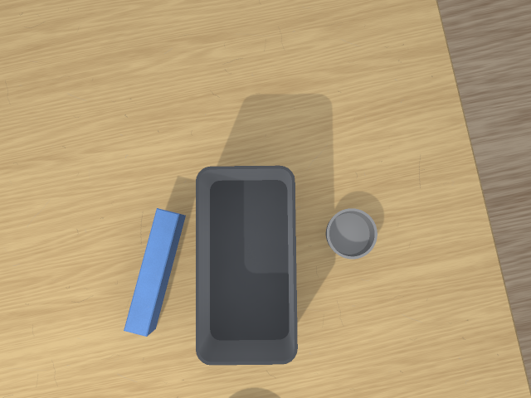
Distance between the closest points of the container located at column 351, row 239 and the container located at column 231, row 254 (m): 0.024 metres
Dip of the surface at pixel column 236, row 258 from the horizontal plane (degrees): 0°
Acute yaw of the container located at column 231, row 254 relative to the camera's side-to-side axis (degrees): 89°
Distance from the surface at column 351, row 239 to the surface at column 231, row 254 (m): 0.087 metres
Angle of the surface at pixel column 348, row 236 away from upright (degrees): 90°
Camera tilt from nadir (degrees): 4°
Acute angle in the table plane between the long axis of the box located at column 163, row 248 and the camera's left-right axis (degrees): 76°
